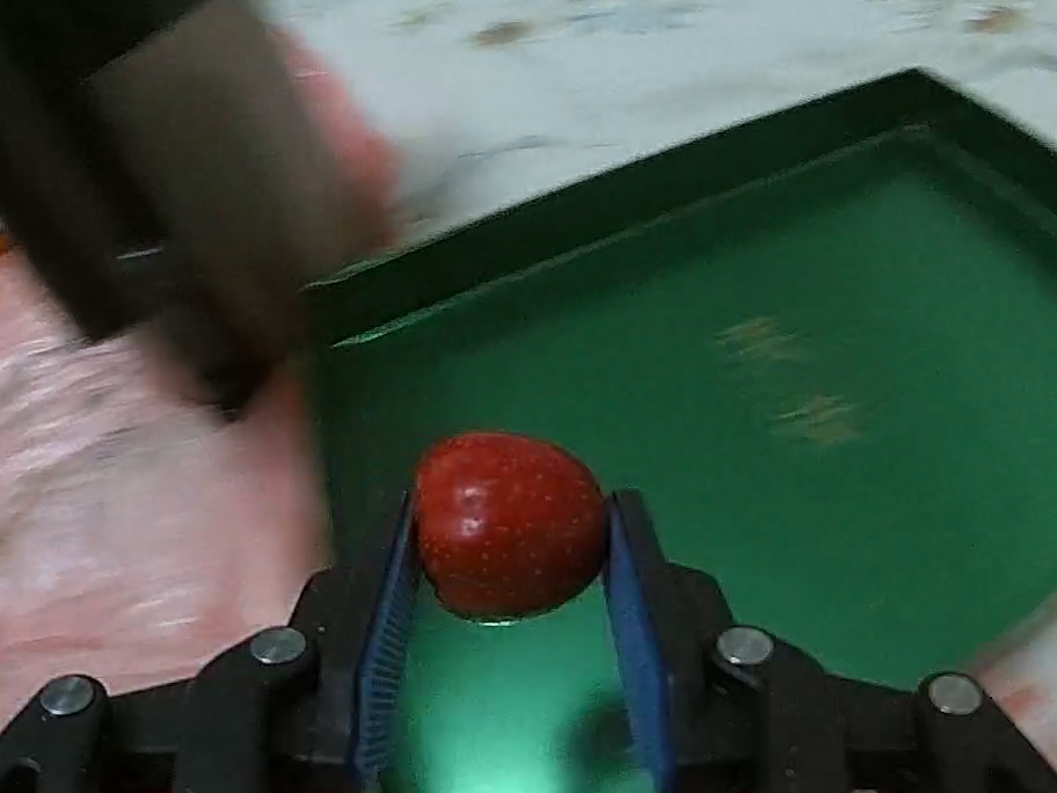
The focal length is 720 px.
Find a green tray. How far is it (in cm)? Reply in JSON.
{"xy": [970, 290], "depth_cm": 22.2}
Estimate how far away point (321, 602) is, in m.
0.08
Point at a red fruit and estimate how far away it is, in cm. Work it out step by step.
Position in the image: (509, 524)
Edge pixels: (414, 526), (603, 526)
Span in pixels = 603 − 414 = 189 px
True span ≈ 2.8 cm
Distance from the camera = focal length × true span ÷ span in pixels = 720 × 2.8 ÷ 189 = 10.7 cm
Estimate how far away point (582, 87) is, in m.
0.38
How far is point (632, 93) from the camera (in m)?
0.36
